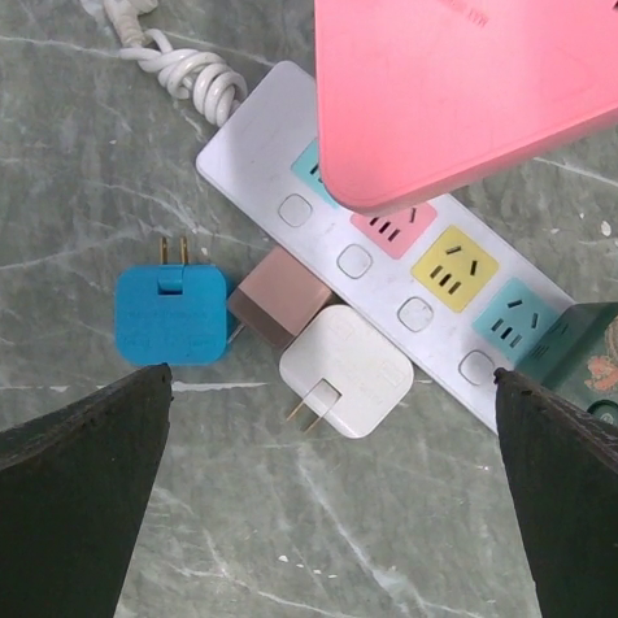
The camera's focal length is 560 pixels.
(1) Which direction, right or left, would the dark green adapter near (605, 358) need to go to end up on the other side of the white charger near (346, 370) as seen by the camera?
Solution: Left.
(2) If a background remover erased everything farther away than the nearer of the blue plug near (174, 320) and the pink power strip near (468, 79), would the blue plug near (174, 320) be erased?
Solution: Yes.
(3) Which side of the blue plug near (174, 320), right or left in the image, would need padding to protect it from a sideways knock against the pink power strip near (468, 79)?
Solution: Right.
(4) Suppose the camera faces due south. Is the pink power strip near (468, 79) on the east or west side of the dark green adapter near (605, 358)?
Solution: East.
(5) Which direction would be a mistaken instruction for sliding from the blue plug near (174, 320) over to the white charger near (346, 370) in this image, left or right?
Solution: Left.
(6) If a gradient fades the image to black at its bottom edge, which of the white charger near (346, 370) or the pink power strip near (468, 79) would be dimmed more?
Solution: The white charger.
